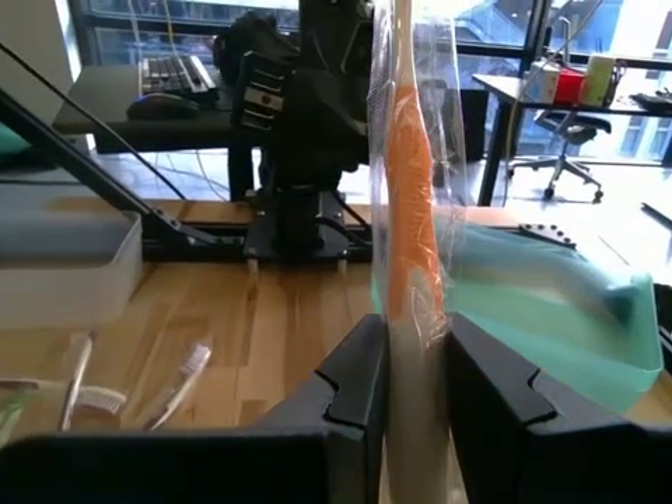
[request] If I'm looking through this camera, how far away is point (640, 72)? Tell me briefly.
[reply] Point (640, 72) sits 3305 mm from the camera.
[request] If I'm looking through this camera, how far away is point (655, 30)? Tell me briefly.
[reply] Point (655, 30) sits 3187 mm from the camera.
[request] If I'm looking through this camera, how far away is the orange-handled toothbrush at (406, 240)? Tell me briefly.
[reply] The orange-handled toothbrush at (406, 240) sits 95 mm from the camera.
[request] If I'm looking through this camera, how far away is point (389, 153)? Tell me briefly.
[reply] Point (389, 153) sits 107 mm from the camera.
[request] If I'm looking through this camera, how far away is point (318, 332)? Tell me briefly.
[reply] Point (318, 332) sits 451 mm from the camera.
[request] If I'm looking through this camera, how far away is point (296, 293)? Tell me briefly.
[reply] Point (296, 293) sits 507 mm from the camera.
